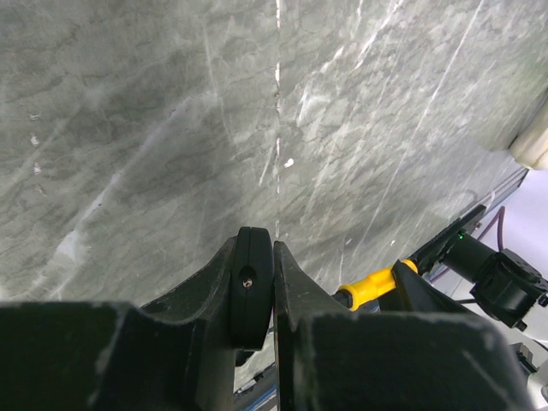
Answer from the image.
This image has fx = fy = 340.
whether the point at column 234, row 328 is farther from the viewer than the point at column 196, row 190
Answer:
Nope
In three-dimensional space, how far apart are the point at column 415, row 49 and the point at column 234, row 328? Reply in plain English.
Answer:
I get 21.2 cm.
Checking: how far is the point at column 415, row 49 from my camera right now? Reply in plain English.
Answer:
I'd say 21.8 cm.
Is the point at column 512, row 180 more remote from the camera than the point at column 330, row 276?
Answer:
Yep
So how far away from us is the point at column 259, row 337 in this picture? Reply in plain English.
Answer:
About 9.9 cm from the camera.
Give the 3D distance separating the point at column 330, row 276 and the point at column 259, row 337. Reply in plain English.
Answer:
Roughly 24.3 cm in a straight line.
